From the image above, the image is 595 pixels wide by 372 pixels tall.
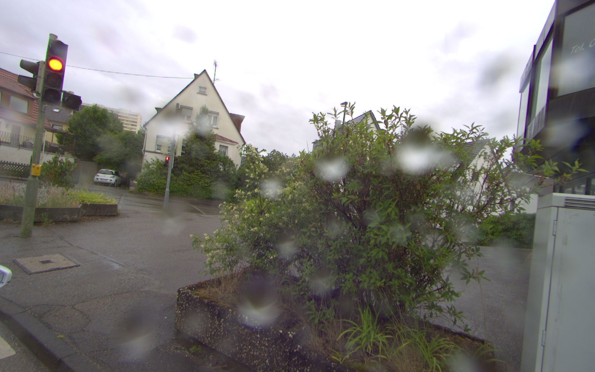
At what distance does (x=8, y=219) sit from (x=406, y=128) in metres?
8.01

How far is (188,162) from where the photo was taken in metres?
24.5

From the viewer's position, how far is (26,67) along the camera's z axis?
5.31 metres

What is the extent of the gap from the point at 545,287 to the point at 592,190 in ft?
15.2

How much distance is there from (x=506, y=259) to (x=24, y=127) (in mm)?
37091

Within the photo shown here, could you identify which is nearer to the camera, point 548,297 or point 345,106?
point 345,106

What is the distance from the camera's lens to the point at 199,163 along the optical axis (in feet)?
80.7

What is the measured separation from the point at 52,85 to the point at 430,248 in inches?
254

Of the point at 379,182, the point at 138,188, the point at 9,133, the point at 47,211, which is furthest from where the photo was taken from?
the point at 9,133

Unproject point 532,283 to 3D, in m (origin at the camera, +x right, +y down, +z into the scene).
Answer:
(4.65, 1.70, 6.07)

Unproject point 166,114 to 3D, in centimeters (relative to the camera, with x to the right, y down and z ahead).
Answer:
(-1146, -667, 2647)

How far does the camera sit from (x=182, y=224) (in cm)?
889

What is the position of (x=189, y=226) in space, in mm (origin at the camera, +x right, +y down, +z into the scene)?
(-3111, 870, 8723)

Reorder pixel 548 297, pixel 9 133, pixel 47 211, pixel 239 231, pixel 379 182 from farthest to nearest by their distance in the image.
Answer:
pixel 9 133 > pixel 239 231 > pixel 47 211 > pixel 548 297 > pixel 379 182

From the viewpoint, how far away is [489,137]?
2.49m

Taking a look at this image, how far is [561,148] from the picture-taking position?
8.28 meters

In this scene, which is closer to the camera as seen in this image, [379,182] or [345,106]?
[379,182]

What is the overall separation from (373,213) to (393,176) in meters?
0.29

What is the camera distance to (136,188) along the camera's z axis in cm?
2318

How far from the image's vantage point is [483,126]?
8.26ft

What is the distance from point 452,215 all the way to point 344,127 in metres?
1.13

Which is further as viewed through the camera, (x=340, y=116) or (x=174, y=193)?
(x=174, y=193)

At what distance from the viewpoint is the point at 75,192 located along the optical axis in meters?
8.11
